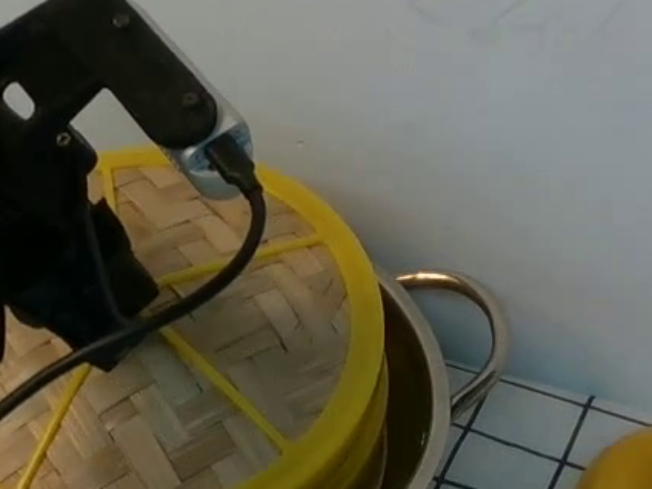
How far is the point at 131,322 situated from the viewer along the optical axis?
1.792 feet

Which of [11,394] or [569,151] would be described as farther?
[569,151]

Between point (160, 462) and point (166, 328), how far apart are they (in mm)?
64

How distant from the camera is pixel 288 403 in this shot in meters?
0.601

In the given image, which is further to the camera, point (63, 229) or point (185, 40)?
point (185, 40)

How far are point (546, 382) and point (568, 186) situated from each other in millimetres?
121

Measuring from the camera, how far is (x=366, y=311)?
2.115ft

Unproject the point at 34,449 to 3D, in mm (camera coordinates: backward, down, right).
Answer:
(-581, 87, -123)

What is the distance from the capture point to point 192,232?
66.8cm

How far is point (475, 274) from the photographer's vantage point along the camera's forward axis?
0.726 meters

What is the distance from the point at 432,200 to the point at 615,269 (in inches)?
3.60

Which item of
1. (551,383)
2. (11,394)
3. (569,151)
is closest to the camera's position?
(11,394)

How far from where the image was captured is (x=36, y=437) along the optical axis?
0.585m

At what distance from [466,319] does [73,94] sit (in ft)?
0.997

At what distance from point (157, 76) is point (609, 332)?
315mm

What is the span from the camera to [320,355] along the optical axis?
62.2 cm

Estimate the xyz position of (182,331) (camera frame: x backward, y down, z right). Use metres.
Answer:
(-0.617, 0.038, -0.063)

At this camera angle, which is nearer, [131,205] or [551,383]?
[131,205]

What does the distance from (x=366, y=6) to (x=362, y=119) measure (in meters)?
0.060

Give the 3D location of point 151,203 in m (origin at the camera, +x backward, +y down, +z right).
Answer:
(-0.685, -0.021, -0.085)

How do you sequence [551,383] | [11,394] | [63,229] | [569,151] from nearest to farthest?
[63,229]
[11,394]
[569,151]
[551,383]

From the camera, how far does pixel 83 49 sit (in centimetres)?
50.2

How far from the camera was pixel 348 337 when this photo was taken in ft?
2.075
